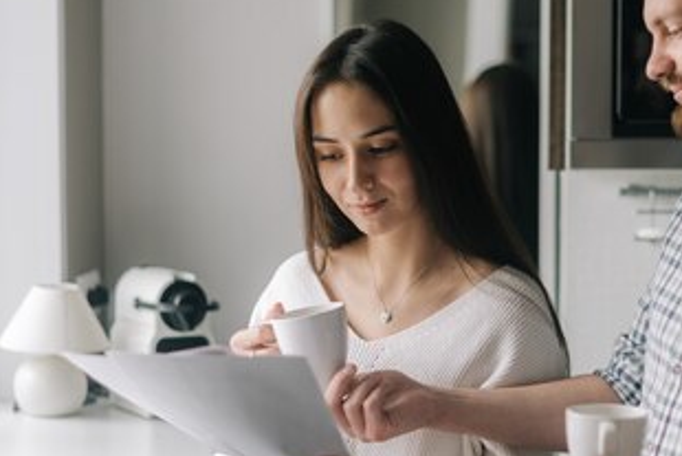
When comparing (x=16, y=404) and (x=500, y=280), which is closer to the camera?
(x=500, y=280)

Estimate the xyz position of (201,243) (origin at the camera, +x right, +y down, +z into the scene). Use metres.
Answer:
(-0.27, 0.03, 3.35)

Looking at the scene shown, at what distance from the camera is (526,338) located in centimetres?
216

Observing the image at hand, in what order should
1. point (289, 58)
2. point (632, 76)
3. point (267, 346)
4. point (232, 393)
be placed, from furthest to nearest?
1. point (289, 58)
2. point (632, 76)
3. point (267, 346)
4. point (232, 393)

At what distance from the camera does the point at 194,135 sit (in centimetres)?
334

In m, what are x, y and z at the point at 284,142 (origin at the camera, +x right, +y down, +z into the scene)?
(-0.11, -0.17, 3.29)

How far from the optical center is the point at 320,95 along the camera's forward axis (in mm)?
2187

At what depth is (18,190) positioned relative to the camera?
3.21m

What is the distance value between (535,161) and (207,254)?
0.68m

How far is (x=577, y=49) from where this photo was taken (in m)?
2.73

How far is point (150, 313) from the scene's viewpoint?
3047mm

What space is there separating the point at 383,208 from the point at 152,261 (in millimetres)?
1273

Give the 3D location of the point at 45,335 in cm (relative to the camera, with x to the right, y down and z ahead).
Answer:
(-51, 19, 292)

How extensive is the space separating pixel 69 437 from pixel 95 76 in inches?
31.1

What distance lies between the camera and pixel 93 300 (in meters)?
3.24

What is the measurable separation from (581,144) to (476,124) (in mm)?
425

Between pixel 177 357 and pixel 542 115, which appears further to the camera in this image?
pixel 542 115

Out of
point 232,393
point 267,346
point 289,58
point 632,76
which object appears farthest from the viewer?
point 289,58

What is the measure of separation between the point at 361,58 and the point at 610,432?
0.78 meters

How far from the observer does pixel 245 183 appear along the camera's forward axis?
3.33 meters

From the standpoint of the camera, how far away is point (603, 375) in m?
2.02

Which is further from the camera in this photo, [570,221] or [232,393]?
[570,221]

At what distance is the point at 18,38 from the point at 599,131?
1.13m
